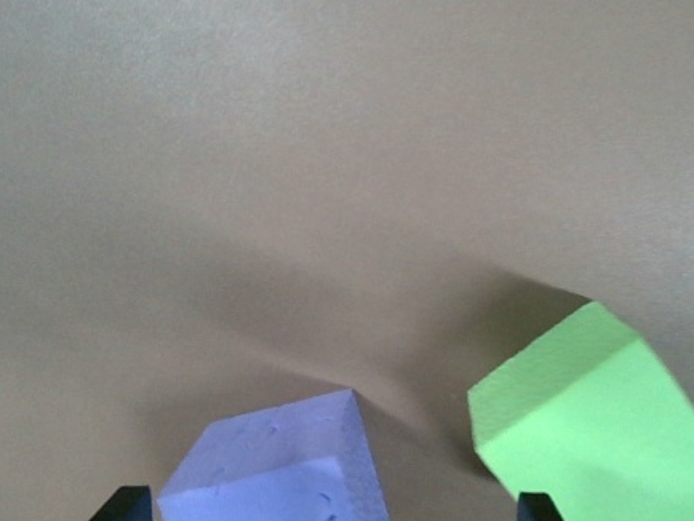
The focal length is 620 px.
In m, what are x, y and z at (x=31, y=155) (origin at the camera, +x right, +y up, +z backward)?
(-0.121, 0.040, -0.244)

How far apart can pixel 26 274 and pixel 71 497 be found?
0.10m

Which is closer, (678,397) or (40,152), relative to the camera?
(678,397)

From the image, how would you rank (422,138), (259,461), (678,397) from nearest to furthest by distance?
(678,397), (259,461), (422,138)

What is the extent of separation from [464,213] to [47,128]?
16.2cm

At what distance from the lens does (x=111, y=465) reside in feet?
0.86

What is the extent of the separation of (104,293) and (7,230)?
45mm

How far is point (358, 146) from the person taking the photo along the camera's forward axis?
0.23 meters

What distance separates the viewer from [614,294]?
0.23m

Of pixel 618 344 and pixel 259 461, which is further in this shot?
pixel 259 461

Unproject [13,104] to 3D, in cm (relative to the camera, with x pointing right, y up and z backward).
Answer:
(-12.6, 5.9, -24.2)

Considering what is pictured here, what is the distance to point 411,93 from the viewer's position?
227mm

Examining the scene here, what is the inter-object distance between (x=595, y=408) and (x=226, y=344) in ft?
0.46

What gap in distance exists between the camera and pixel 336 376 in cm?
24.6

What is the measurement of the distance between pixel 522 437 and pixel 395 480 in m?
0.09

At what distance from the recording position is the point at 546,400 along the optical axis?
182 millimetres

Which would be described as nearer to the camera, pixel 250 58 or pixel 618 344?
pixel 618 344

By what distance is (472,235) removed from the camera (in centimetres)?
23.3

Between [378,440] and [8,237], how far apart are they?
6.61 inches

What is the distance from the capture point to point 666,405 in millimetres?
176

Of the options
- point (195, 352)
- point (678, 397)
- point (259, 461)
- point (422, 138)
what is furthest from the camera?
point (195, 352)

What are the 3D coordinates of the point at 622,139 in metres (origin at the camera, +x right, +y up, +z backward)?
(0.100, 0.044, -0.222)

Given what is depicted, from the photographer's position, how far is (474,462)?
247mm
